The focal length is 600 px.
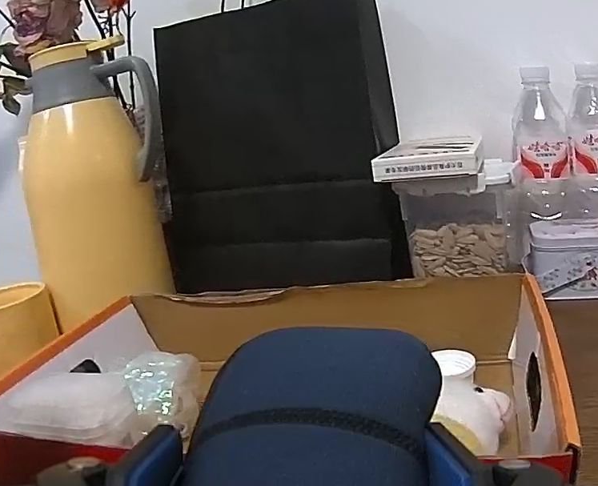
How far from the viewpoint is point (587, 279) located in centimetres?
51.8

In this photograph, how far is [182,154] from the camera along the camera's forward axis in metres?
0.671

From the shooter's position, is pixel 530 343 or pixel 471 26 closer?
pixel 530 343

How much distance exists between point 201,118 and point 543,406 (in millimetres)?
500

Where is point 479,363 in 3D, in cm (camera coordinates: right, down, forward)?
(13.4, 8.8, 42.3)

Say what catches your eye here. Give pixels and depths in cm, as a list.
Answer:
- orange cardboard box [555, 359]: 26.6 cm
- small white plush [467, 407]: 27.6 cm

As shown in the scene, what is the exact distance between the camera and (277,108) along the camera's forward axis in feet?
2.017

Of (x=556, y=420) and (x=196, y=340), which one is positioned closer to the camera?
(x=556, y=420)

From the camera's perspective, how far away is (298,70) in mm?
594

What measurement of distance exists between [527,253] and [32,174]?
0.509m

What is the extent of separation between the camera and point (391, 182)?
0.567 m

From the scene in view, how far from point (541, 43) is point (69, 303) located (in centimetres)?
57.6

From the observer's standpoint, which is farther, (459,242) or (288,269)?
(288,269)

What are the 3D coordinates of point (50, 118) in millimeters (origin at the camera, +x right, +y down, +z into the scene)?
(-246, -127, 550)

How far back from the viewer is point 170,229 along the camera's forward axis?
69.1cm

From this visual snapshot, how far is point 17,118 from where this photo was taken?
87.0 centimetres

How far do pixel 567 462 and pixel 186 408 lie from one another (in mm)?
246

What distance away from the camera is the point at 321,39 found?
574 millimetres
